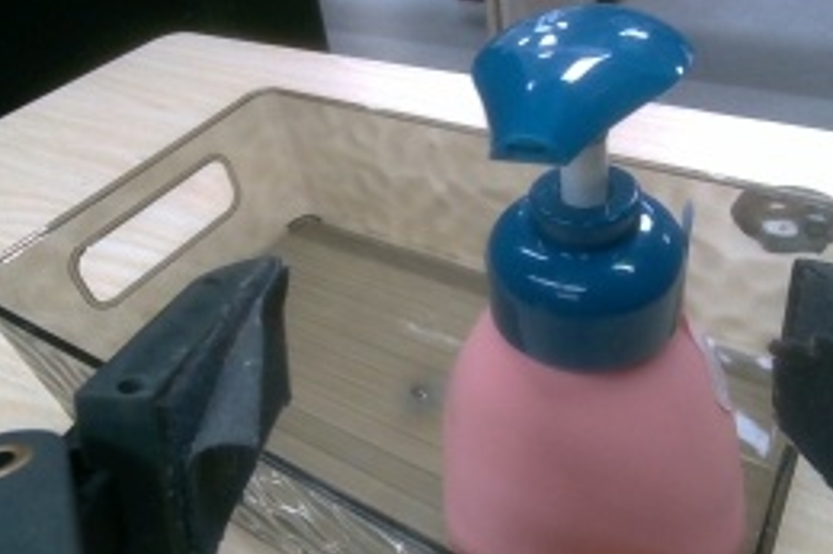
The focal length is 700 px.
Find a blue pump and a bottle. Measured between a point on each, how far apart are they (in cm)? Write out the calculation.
Blue pump: at (587, 244), depth ≈ 11.9 cm
Bottle: at (594, 465), depth ≈ 13.0 cm
Difference across the image ≈ 4.1 cm
Depth difference = 13.0 - 11.9 = 1.1 cm
Distance = √(difference across the image² + depth difference²) = √(4.1² + 1.1²) = 4.2 cm
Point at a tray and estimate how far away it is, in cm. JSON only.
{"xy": [357, 190], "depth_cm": 33.7}
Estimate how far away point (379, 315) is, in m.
0.310
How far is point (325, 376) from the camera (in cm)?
28.6
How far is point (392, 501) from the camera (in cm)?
24.1
